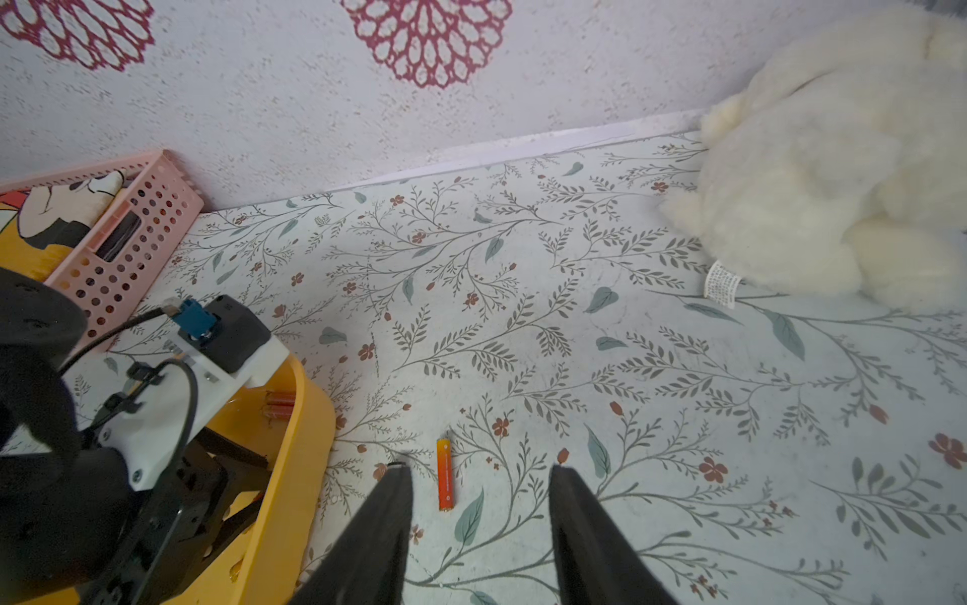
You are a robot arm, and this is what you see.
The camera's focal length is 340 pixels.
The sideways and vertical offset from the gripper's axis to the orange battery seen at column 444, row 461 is 2.6 centimeters left and 12.0 centimeters down.
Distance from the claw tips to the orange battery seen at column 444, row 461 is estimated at 16.3 centimeters.
